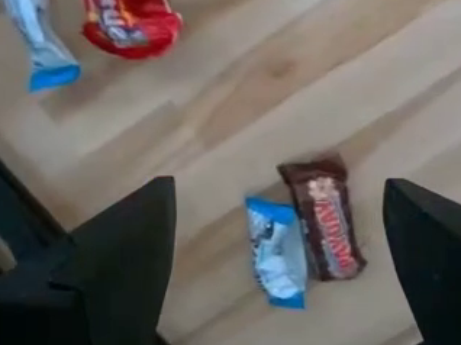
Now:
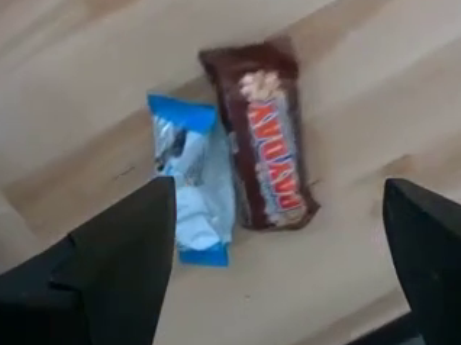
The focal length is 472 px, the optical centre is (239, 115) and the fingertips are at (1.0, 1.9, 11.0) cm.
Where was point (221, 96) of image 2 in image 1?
[294, 195]
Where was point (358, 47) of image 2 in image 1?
[388, 152]
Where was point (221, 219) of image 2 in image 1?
[298, 276]
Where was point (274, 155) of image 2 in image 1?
[334, 233]
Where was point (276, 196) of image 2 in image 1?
[336, 260]
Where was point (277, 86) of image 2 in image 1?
[333, 187]
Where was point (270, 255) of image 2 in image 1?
[334, 298]
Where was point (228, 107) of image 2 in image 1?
[300, 203]
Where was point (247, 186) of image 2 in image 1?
[315, 253]
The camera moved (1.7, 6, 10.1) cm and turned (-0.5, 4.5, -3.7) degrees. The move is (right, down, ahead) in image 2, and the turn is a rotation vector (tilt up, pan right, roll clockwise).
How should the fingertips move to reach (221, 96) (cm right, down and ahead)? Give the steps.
In image 1: (294, 195)
Lens distortion: small
With the camera's turn undone = (294, 195) rotated by (0.5, -4.5, 3.7) degrees = (252, 192)
Parallax in y = 192 - 96 = 96 px
Pixels from centre = 192 - 115 = 77 px
Depth = (focal length × move down - pixels from centre × move ahead) / parallax = (472 × 6 - 77 × 10.1) / 96 = (2832 - 777.7) / 96 = 2054.3 / 96 = 21.4 cm
Right of the camera = (x - centre x) × depth / focal length = (221 - 239) × 21.4 / 472 = -0.8 cm
Down from the camera = (y - centre y) × depth / focal length = (96 - 115) × 21.4 / 472 = -0.9 cm
From the fingertips = (right, down, depth) - fingertips = (-0.8, -0.9, 21.4) - (1.0, 1.9, 11.0) = (-1.8, -2.8, 10.4) cm
Between the fingers? no
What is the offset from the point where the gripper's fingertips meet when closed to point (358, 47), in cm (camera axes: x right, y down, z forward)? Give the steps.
In image 1: (388, 152)
Lens distortion: small
With the camera's turn undone = (388, 152) rotated by (0.5, -4.5, 3.7) degrees = (346, 155)
Parallax in y = 155 - 47 = 108 px
Pixels from centre = 155 - 115 = 40 px
Depth = (focal length × move down - pixels from centre × move ahead) / parallax = (472 × 6 - 40 × 10.1) / 108 = (2832 - 404) / 108 = 2428 / 108 = 22.5 cm
Right of the camera = (x - centre x) × depth / focal length = (358 - 239) × 22.5 / 472 = 5.7 cm
Down from the camera = (y - centre y) × depth / focal length = (47 - 115) × 22.5 / 472 = -3.2 cm
From the fingertips = (right, down, depth) - fingertips = (5.7, -3.2, 22.5) - (1.0, 1.9, 11.0) = (4.7, -5.1, 11.5) cm
Between the fingers? no
